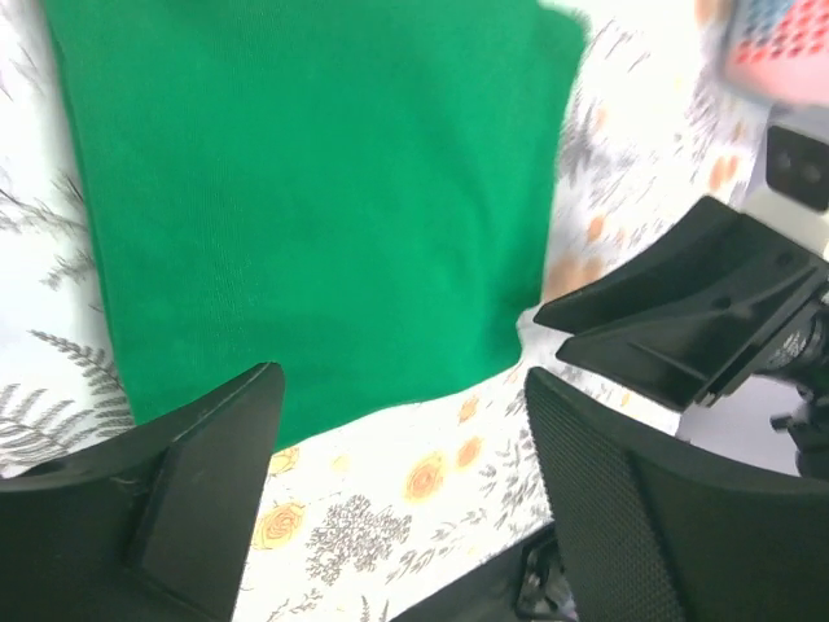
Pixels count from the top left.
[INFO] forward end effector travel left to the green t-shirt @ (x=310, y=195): 8.3 centimeters
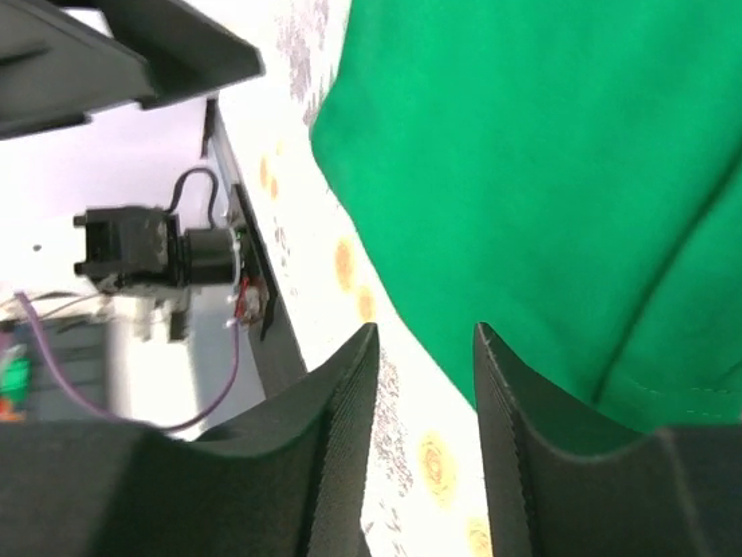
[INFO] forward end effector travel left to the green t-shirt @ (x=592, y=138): 4.8 centimeters
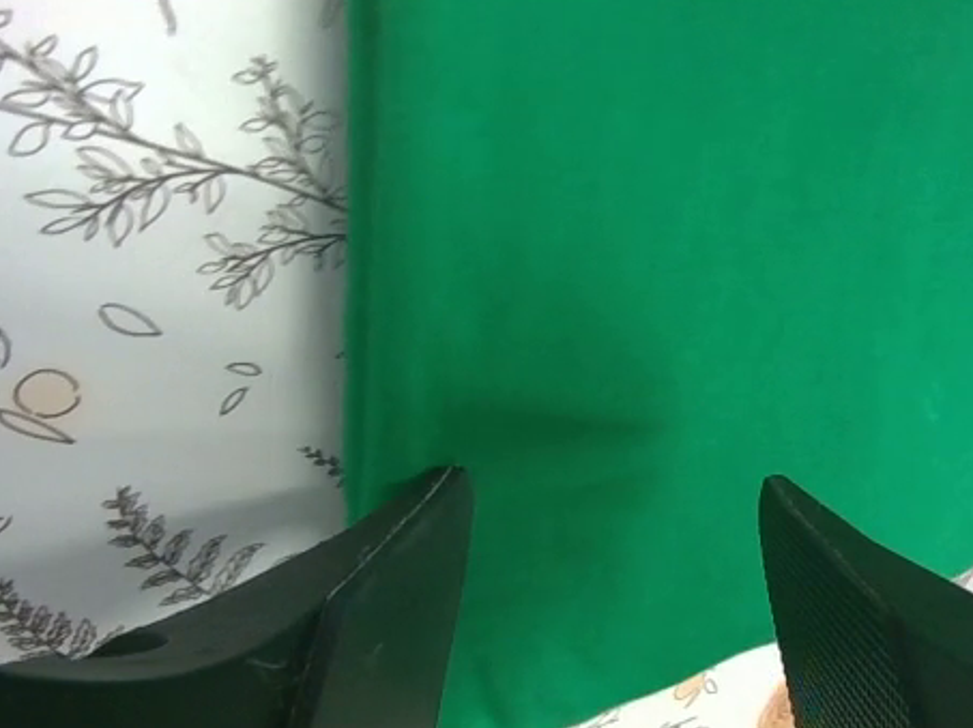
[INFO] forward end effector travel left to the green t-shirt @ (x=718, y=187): 5.3 centimeters
